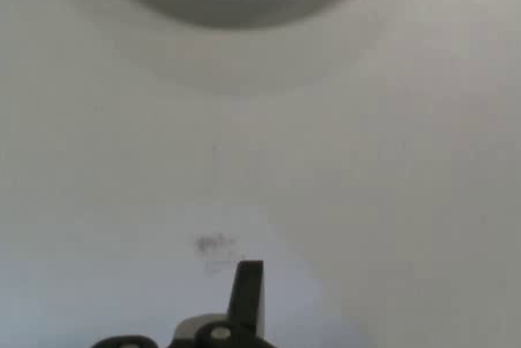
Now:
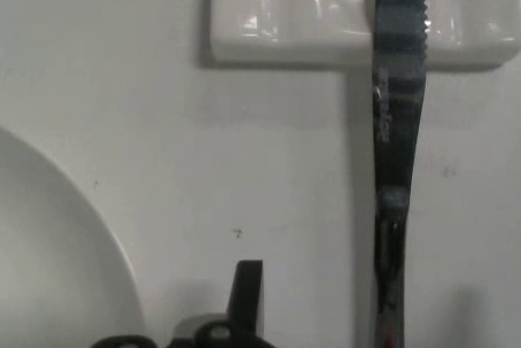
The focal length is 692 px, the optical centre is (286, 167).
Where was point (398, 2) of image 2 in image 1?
out of view
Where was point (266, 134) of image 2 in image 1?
out of view
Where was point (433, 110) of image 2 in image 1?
out of view
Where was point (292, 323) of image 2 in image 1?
out of view
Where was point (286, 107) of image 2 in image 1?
out of view
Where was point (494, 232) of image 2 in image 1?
out of view
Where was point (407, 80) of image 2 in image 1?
out of view
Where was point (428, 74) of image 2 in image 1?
out of view
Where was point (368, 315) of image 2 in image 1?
out of view
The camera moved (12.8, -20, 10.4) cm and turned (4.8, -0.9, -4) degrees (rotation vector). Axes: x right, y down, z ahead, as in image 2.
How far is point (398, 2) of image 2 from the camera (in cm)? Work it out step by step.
Match in image 1: out of view, so can't triangulate
Estimated depth ≈ 22.4 cm
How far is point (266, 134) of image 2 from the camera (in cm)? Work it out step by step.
Match in image 1: out of view, so can't triangulate
Estimated depth ≈ 24.0 cm
